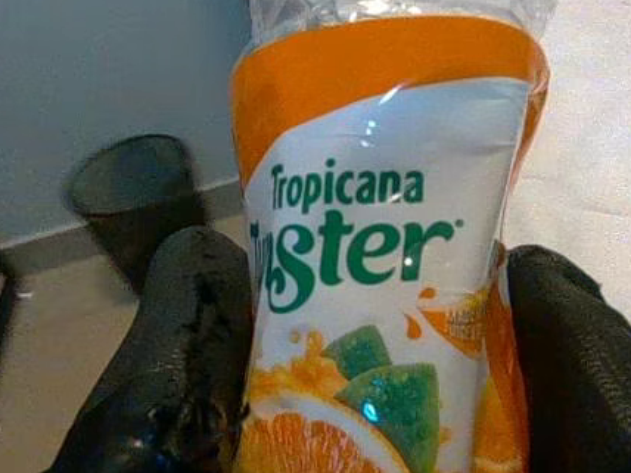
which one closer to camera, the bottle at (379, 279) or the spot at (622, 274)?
bottle at (379, 279)
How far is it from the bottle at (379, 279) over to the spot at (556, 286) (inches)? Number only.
1.0
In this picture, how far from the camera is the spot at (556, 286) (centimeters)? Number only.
7.6
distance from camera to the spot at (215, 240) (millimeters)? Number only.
83
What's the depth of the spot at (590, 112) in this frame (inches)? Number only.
15.3
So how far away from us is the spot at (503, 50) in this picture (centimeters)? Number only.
6.7
